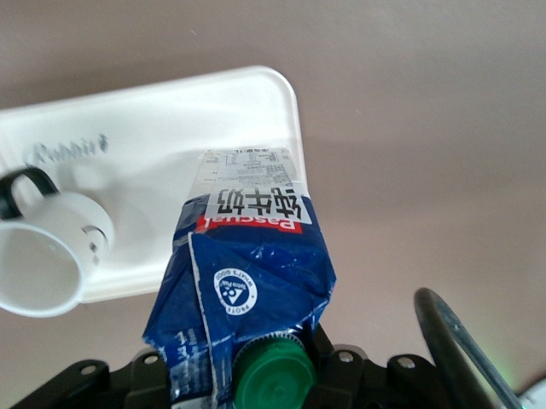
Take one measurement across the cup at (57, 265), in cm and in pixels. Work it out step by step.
Real span ≈ 12.3 cm
Edge pixels: (57, 187), (57, 314)
Span in pixels = 314 - 187 = 127 px
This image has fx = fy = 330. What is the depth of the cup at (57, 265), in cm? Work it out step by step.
Depth = focal length * real span / span in pixels = 330 * 12.3 / 127 = 32.0 cm
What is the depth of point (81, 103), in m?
0.31
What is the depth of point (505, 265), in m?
0.43
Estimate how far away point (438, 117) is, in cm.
34.5
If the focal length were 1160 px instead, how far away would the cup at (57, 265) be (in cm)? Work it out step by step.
Depth = focal length * real span / span in pixels = 1160 * 12.3 / 127 = 112.3 cm
